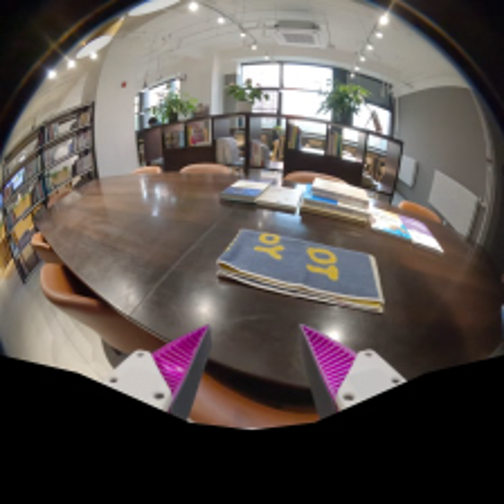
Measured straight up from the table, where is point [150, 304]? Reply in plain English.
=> Relative to the table, the height of point [150, 304] is 0.0 cm.
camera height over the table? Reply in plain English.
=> The lens's height over the table is 28.9 cm.
